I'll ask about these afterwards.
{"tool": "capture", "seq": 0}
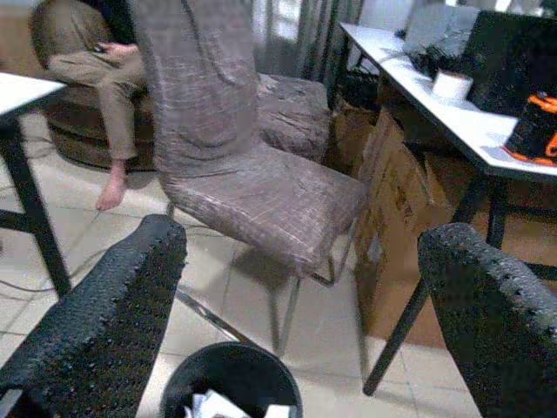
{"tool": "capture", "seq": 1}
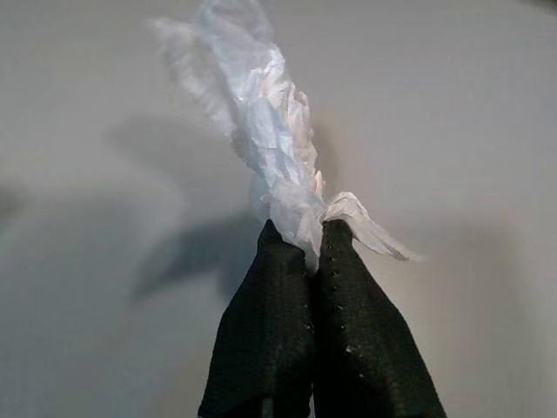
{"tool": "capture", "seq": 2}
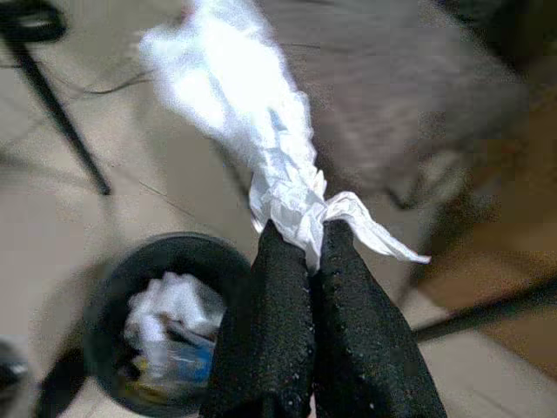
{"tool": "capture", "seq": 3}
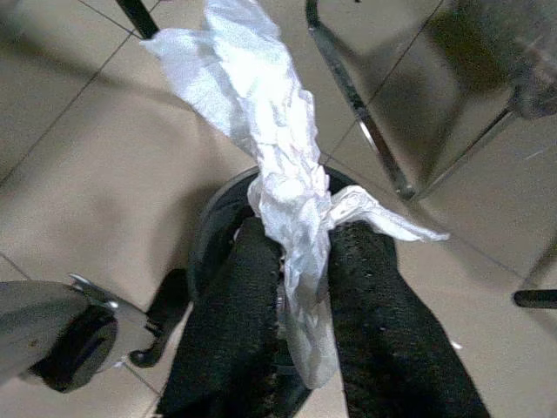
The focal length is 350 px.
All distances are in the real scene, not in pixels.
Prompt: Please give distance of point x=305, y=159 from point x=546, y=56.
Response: They're about 27.8 centimeters apart.

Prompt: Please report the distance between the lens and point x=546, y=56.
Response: It's roughly 26.0 centimeters from the lens.

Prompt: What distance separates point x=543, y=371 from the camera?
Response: It's roughly 58.9 centimeters from the lens.

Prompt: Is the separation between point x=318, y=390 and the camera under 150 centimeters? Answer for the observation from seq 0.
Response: yes

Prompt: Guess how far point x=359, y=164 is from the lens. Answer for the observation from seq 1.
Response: Looks like 15.3 centimeters.

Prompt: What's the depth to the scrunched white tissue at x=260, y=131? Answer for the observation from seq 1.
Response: Close to 9.4 centimeters.

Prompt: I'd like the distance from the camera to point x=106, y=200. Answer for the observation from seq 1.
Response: Depth: 13.8 centimeters.

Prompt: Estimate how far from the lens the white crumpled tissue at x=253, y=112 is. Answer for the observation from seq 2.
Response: Looks like 11.0 centimeters.

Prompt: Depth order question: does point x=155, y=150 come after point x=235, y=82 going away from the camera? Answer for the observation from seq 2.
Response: yes

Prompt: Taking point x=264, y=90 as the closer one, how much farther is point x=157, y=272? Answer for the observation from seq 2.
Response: Point x=157, y=272 is farther by 48.5 centimeters.

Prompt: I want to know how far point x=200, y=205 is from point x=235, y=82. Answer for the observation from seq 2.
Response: The distance is about 73.7 centimeters.

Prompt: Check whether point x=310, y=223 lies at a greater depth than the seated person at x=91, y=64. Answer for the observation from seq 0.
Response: no

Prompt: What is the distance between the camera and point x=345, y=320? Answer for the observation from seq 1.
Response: Looks like 6.1 centimeters.

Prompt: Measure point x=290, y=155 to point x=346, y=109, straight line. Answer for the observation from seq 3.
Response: approx 65.3 centimeters

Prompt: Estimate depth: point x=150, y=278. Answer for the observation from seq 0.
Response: Estimated at 7.7 centimeters.

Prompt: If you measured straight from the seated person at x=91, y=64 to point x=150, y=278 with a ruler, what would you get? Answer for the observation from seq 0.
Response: Looks like 152.9 centimeters.

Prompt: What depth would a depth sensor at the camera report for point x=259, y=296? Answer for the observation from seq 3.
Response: Its depth is about 6.3 centimeters.

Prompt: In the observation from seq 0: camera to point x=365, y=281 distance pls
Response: Approximately 111.5 centimeters.

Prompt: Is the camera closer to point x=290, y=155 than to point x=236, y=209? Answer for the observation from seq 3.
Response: yes

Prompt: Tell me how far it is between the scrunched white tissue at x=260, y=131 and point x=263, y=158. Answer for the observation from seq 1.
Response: Looks like 0.8 centimeters.

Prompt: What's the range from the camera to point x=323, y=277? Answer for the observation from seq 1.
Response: Its depth is about 6.9 centimeters.

